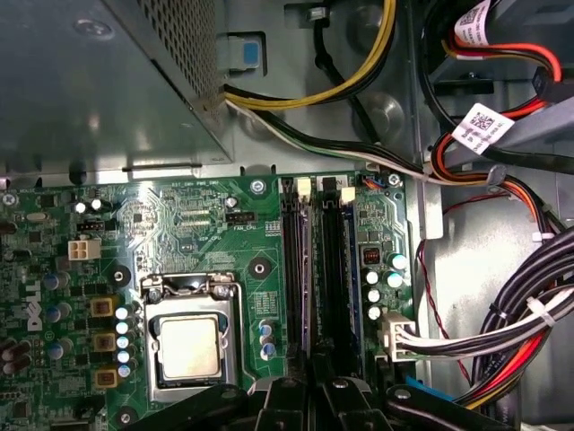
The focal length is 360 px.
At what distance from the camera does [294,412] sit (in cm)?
8.9

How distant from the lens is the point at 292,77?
0.666 feet

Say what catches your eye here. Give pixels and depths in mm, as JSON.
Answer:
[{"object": "ram", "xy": [306, 269], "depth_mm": 177}]

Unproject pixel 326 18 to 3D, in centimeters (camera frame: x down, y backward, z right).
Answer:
(-11.5, -20.1, 2.3)

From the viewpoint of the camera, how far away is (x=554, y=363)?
0.21 m

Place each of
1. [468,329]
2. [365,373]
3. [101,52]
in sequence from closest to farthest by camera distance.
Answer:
[101,52], [365,373], [468,329]

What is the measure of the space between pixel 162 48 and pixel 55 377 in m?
0.19

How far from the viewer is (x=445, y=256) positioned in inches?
8.07

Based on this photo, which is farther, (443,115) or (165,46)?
(443,115)

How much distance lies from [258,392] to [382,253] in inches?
4.06

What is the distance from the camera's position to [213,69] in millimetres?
150

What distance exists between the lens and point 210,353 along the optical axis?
0.18 m

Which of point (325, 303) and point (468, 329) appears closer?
point (325, 303)

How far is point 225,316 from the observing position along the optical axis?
18.4 cm

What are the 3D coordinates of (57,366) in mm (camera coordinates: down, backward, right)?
(78, -187, -121)

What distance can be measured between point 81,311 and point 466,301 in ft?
0.71

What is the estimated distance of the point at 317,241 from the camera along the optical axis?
179 millimetres

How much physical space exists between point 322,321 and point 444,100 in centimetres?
13.9
